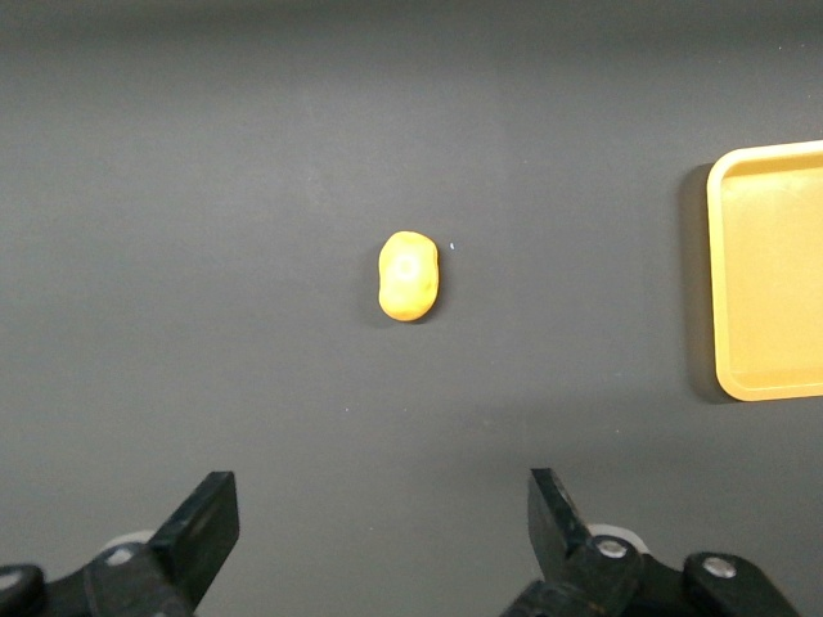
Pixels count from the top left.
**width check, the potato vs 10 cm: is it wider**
No.

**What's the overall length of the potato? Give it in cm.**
9.3

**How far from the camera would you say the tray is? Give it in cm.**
53.5

